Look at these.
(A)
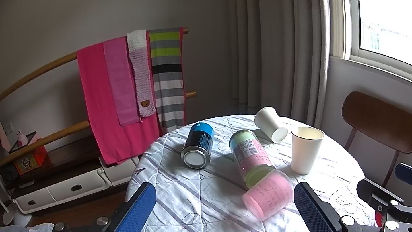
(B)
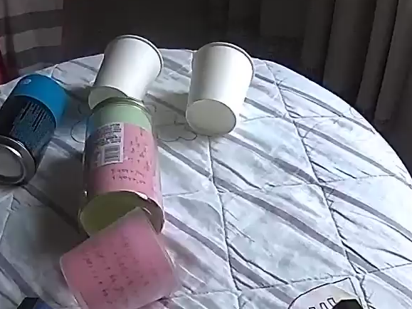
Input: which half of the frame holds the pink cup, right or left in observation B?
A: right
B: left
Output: B
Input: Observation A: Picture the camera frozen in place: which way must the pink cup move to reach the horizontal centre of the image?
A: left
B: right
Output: A
